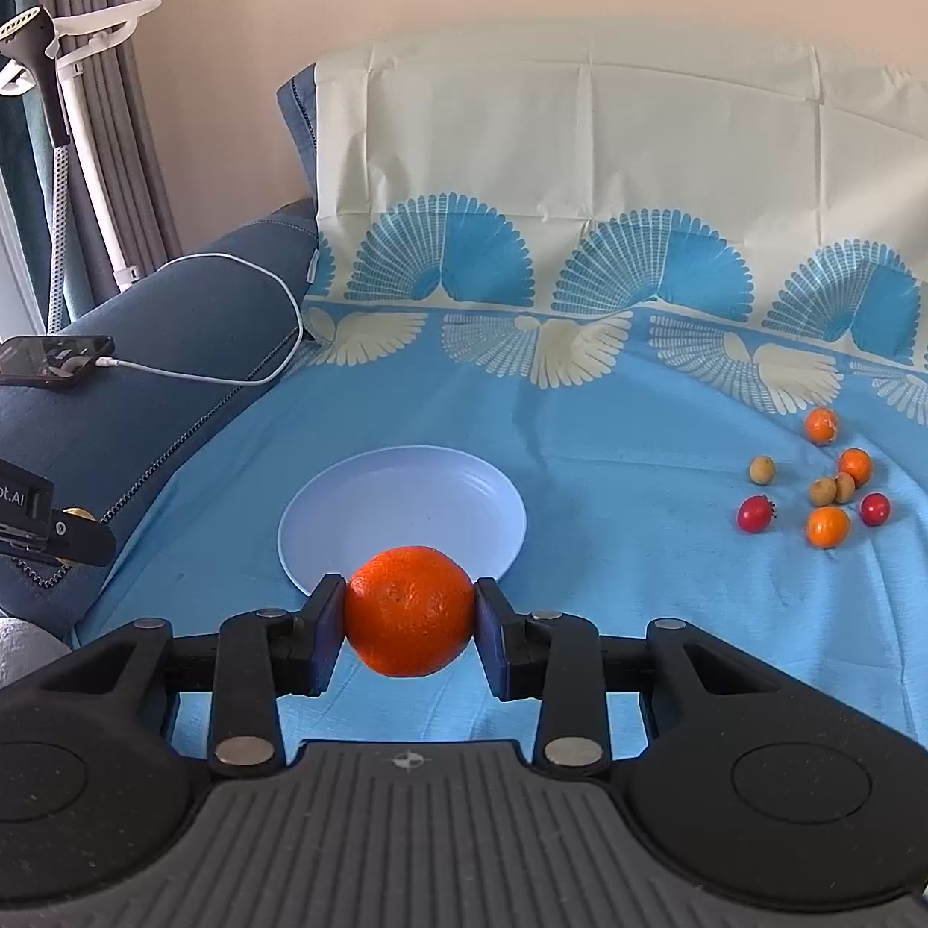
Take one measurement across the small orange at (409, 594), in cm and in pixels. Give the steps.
True size ≈ 3.0 cm
Opposite edges: (409, 547), (409, 676)
Size in pixels = 676 - 547 = 129 px
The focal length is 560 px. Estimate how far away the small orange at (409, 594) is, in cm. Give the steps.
Depth = focal length * true size / size in pixels = 560 * 3.0 / 129 = 13.0 cm
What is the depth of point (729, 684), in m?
0.074
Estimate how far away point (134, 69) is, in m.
0.833
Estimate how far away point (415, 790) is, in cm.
5.2
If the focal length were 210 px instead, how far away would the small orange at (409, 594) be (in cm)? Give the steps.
Depth = focal length * true size / size in pixels = 210 * 3.0 / 129 = 4.9 cm
